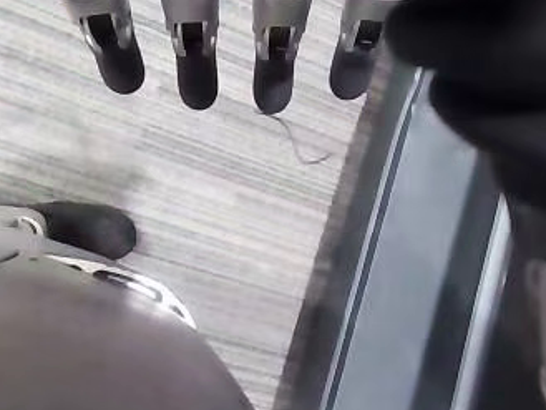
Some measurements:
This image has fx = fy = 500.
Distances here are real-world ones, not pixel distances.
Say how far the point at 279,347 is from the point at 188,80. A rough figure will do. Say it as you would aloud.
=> Forty-seven centimetres.
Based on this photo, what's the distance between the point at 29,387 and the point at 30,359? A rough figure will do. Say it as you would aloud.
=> One centimetre.
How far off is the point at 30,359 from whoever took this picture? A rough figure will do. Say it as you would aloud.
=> Ten centimetres.
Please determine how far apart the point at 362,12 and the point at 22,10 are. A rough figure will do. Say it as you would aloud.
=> Fifty centimetres.
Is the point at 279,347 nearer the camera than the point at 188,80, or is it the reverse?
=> The point at 188,80.
